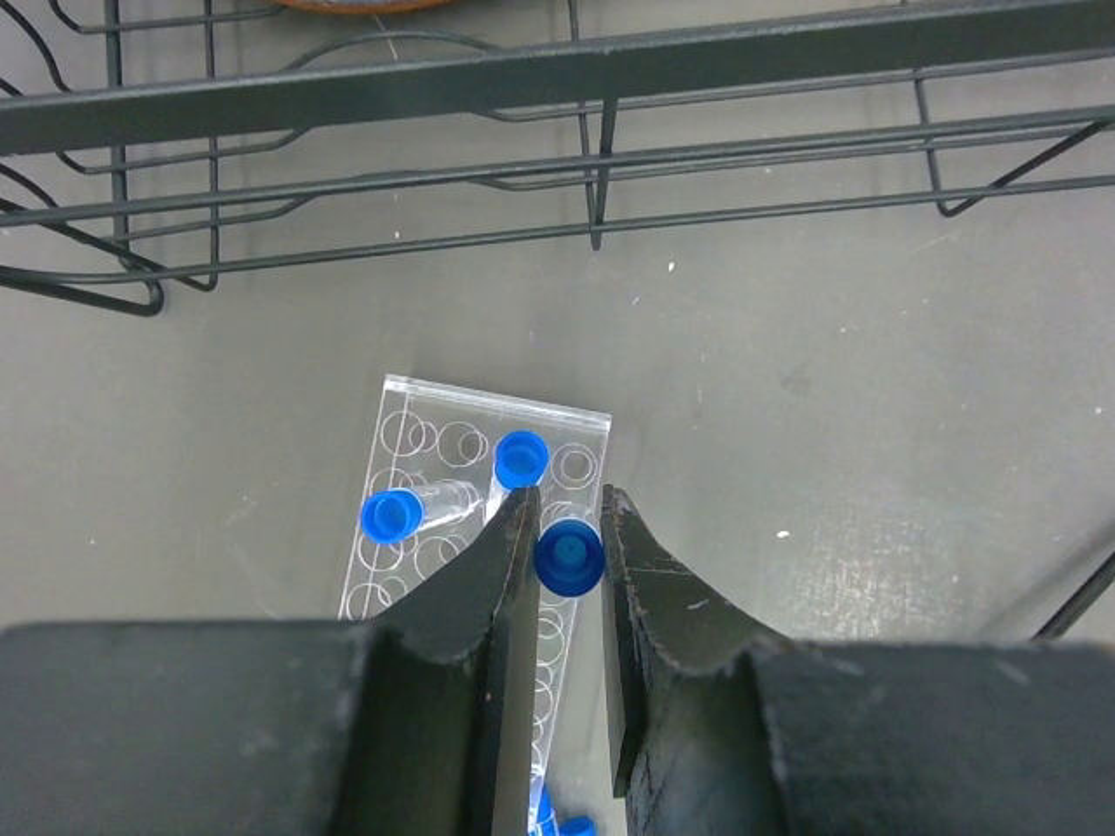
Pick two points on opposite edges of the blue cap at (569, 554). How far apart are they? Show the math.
True span ≈ 1.5 cm
Edges: (569, 519), (569, 596)
Span in the image = 596 - 519 = 77 px
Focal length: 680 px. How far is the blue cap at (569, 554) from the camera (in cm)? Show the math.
Depth = focal length × true span / span in the image = 680 × 1.5 / 77 = 13.2 cm
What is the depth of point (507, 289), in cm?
25.7
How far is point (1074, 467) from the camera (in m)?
0.244
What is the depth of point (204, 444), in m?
0.258
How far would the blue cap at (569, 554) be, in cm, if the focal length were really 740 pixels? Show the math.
Depth = focal length × true span / span in the image = 740 × 1.5 / 77 = 14.4 cm
